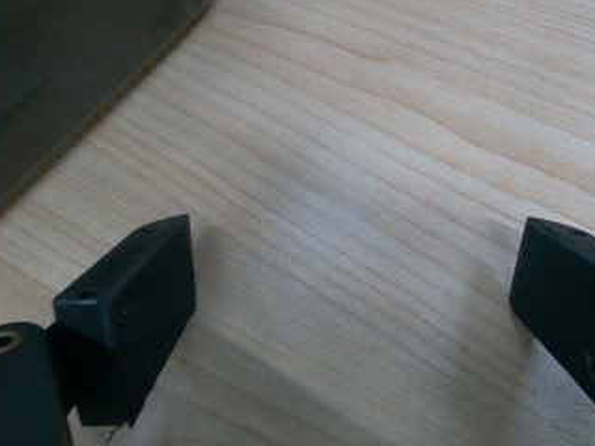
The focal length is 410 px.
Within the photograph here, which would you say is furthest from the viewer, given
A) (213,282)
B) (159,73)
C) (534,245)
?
(159,73)

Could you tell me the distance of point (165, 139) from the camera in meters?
0.128

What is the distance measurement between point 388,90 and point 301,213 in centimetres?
5.5

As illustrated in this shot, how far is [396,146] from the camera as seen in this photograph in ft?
0.402

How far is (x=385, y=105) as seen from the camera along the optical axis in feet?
0.428

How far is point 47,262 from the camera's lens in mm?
110

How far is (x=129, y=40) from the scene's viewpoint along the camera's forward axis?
0.440 feet

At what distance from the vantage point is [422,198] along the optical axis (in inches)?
4.48

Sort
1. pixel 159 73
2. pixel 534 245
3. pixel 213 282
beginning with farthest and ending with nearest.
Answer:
1. pixel 159 73
2. pixel 213 282
3. pixel 534 245

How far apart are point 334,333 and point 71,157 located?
95 millimetres

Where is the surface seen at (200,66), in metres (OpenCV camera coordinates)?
(-0.034, -0.055, 0.142)

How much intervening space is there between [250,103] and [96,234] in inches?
2.42

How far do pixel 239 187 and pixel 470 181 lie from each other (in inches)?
2.64

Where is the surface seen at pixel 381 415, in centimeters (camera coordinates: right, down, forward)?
(1.9, 4.2, 8.9)

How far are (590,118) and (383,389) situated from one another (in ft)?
0.354

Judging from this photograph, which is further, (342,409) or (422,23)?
(422,23)

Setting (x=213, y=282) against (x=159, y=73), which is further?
(x=159, y=73)

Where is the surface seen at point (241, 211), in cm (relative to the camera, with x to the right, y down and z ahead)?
(-1.5, -0.3, 11.4)

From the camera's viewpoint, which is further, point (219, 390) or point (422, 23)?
point (422, 23)

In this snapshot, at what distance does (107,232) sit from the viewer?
113 mm

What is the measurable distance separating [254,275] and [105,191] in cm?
5.2

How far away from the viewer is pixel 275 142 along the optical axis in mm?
125

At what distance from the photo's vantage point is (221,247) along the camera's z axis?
0.359 feet
